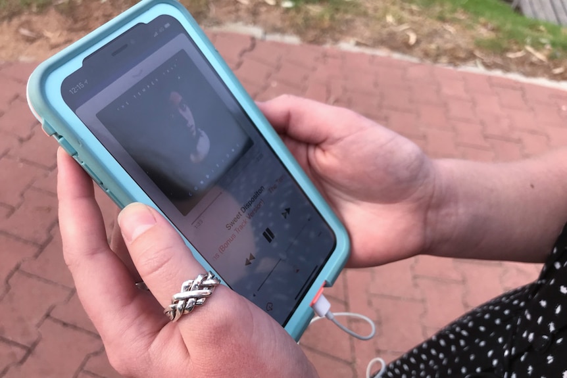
Before I go further, how long is the phone screen near <203, 163>? Measure in centimetres. Just the number.
12.3

Depth estimate for the phone screen near <203, 163>, please. Measure in centimetres. Just the number.
23.9

